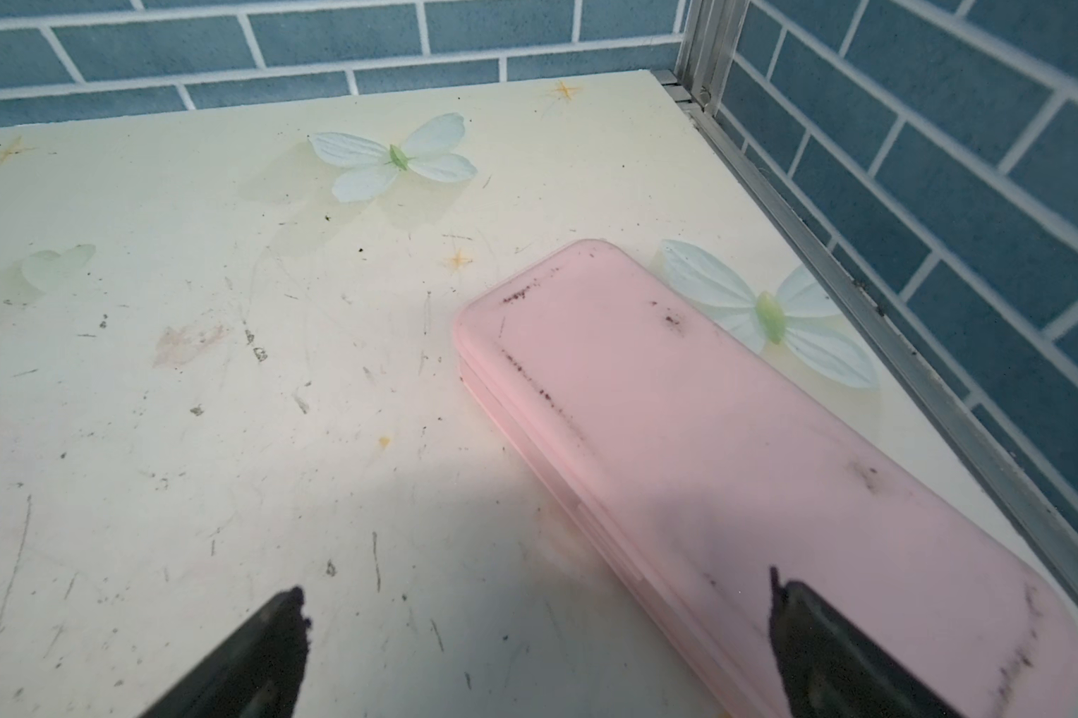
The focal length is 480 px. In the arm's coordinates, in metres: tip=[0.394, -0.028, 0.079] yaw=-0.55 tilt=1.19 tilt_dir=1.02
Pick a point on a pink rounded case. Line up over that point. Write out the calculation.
Pink rounded case: pixel (723, 468)
Spot straight below the gripper: (526, 666)
Gap right in the image ~ 0.062 m
Gap up in the image ~ 0.046 m
Image right, in the arm's axes = (cos(yaw), sin(yaw)) = (cos(-0.55), sin(-0.55)) = (0.853, -0.523)
Image up, in the arm's axes = (-sin(yaw), cos(yaw)) = (0.523, 0.853)
Move = gap right * image right + gap up * image up = 0.062 * (0.853, -0.523) + 0.046 * (0.523, 0.853) = (0.077, 0.007) m
New position = tip + move = (0.394, -0.028) + (0.077, 0.007) = (0.471, -0.021) m
Distance to move = sqrt(0.077**2 + 0.007**2) = 0.077 m
Lined up already (within 0.02 m)? 0.077 >= 0.02, so no
